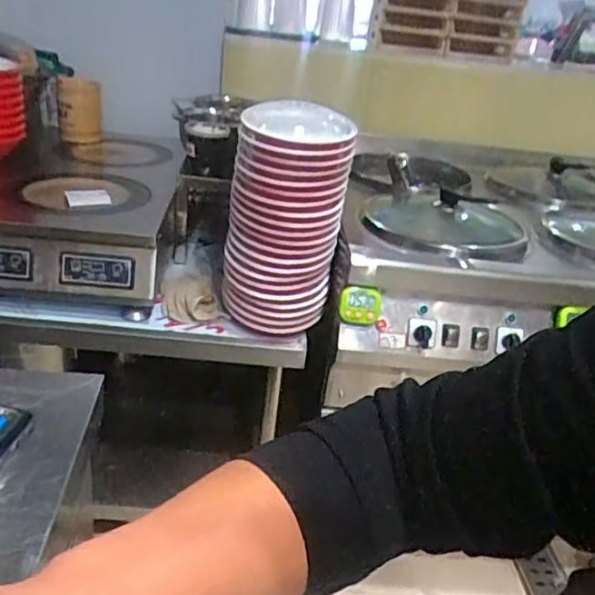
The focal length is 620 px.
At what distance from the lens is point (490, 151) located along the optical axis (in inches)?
67.29

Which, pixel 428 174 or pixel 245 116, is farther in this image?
pixel 428 174

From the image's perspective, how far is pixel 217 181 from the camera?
1.393 meters

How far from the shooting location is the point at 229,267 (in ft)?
3.816

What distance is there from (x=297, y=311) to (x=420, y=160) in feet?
2.215

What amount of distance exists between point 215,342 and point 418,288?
1.236 ft

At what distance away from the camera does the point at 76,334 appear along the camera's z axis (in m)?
1.115

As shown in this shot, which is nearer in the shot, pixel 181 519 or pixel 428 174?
pixel 181 519

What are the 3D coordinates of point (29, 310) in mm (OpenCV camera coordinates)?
(-493, 23, 1132)

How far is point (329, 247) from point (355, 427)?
2.492ft

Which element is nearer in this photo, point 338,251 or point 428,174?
point 338,251

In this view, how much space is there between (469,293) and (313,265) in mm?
277

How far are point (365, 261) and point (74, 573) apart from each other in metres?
0.810

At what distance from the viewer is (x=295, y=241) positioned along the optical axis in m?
1.091

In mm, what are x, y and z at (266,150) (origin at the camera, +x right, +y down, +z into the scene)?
(-52, -246, 1040)

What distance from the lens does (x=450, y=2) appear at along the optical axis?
5.793 ft

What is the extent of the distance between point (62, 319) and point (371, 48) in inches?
46.42

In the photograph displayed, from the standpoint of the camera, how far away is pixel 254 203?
1065 millimetres

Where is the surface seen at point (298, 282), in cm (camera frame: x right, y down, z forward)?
(0.1, -2.7, 114.4)

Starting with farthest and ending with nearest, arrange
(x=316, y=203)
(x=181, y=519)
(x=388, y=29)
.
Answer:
1. (x=388, y=29)
2. (x=316, y=203)
3. (x=181, y=519)

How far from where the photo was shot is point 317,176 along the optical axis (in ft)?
3.357

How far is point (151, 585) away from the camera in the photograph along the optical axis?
0.277m

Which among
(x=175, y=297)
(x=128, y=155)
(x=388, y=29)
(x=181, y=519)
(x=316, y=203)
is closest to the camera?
(x=181, y=519)
